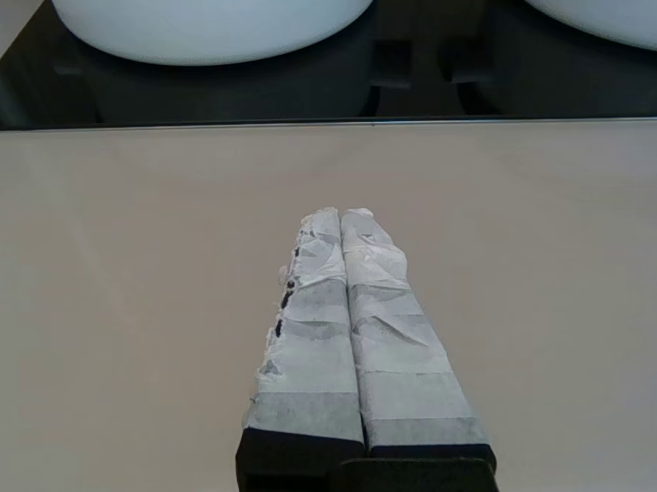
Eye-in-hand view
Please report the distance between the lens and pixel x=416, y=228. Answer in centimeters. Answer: approximately 29.4 centimeters
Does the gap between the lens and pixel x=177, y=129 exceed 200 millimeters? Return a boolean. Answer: true
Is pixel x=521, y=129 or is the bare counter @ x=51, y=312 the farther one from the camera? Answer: pixel x=521, y=129
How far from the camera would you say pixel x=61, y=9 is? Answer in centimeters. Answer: approximately 40.3 centimeters
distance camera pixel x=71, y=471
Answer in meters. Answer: approximately 0.204 meters
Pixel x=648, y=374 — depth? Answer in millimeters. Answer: approximately 239 millimeters
